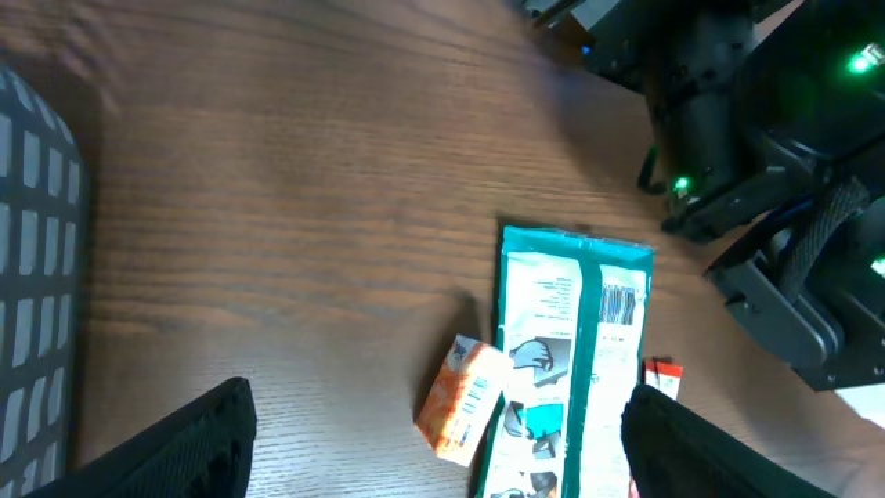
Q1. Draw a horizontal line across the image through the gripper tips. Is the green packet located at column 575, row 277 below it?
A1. No.

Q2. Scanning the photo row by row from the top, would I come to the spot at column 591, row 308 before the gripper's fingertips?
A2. Yes.

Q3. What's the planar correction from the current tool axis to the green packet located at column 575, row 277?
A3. Go 9.9 centimetres to the right and 9.8 centimetres down.

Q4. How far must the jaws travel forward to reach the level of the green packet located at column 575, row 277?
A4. About 22.8 centimetres along the axis.

